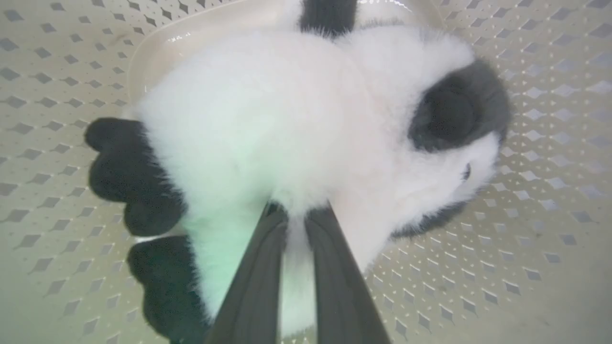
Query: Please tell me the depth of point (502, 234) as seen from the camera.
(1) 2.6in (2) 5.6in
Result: 2
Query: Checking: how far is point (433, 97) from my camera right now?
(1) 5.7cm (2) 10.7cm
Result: 2
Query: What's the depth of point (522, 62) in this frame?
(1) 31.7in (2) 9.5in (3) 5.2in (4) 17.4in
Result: 3
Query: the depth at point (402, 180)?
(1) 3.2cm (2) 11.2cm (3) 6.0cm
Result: 2
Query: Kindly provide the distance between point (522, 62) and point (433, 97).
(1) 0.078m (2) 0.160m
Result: 1
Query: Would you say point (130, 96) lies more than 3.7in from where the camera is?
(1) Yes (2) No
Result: 1
